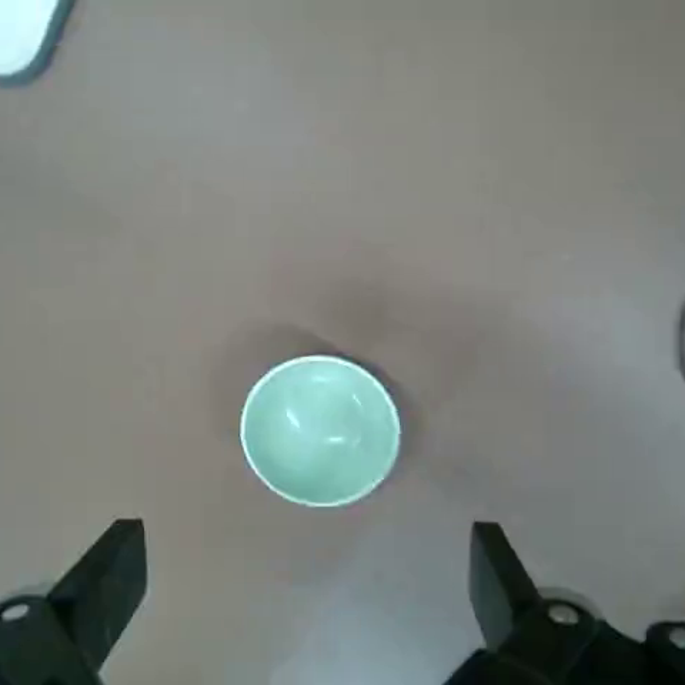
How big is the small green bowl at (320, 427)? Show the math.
Actual size ≈ 12.8 cm
Edge pixels: (240, 430), (400, 430)
Apparent size = 400 - 240 = 160 px
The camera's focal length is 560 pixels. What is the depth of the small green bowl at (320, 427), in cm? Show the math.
Distance from the camera = focal length · actual size / apparent size = 560 · 12.8 / 160 = 44.8 cm
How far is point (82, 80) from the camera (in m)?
0.425
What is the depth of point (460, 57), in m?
0.411
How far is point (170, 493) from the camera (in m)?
0.497
